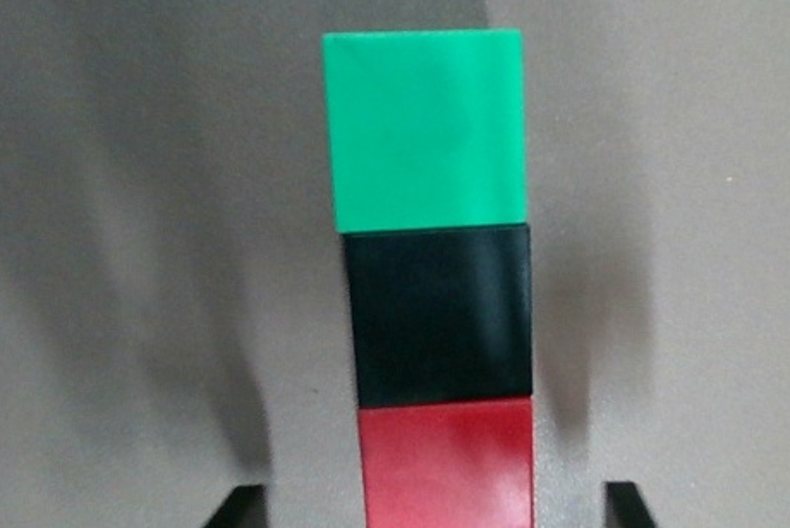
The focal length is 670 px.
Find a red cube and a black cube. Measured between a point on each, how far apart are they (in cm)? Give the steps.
Red cube: at (447, 478), depth: about 12.8 cm
Black cube: at (442, 315), depth: about 12.0 cm
Gap in the image plane: about 3.2 cm
Depth gap = 12.8 - 12.0 = 0.8 cm
Total distance = sqrt(gap in the image plane^2 + depth gap^2) = sqrt(3.2^2 + 0.8^2) = 3.3 cm
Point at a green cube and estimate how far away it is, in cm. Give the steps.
Location: (425, 131)
Edges: (421, 31), (432, 227)
Size in pixels = sqrt((432 - 421)^2 + (227 - 31)^2) = 196 px
True size: about 3.2 cm
Depth = focal length * true size / size in pixels = 670 * 3.2 / 196 = 10.9 cm
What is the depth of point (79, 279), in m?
0.152
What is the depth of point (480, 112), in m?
0.112
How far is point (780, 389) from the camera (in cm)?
17.6
